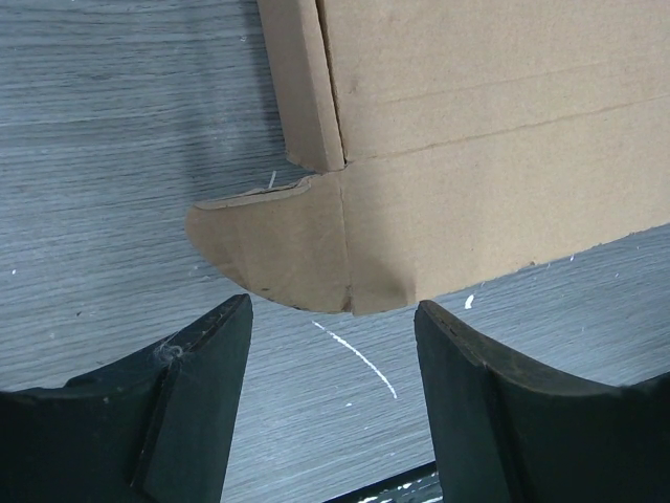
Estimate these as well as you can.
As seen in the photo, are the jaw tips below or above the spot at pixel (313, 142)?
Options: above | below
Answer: below
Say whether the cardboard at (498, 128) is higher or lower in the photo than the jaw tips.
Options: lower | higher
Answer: higher
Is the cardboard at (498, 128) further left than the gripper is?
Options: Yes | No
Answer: No
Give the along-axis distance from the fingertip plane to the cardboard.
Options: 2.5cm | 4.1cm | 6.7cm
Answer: 4.1cm
